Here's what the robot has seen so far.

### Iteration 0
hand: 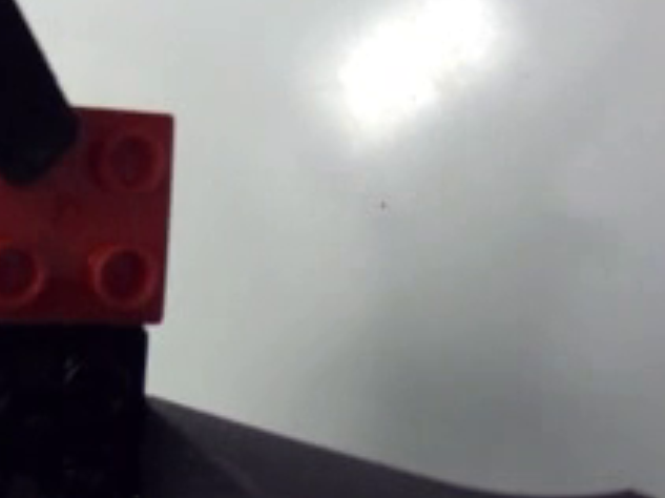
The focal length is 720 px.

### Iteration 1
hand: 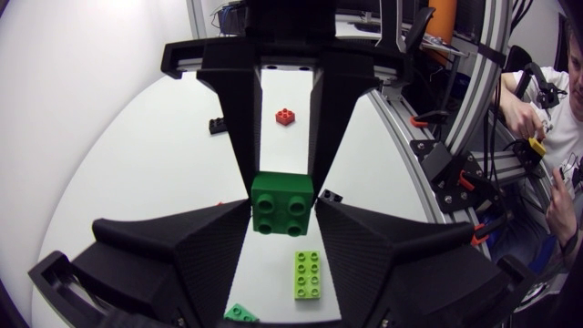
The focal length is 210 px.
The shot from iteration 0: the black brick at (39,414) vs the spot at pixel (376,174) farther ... the spot at pixel (376,174)
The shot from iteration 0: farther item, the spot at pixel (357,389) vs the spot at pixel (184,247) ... the spot at pixel (184,247)
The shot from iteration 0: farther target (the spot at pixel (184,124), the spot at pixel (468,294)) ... the spot at pixel (184,124)
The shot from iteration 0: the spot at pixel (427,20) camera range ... 23.3 cm
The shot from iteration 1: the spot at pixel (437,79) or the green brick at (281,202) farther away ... the spot at pixel (437,79)
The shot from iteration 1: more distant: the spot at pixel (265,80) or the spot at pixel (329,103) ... the spot at pixel (265,80)
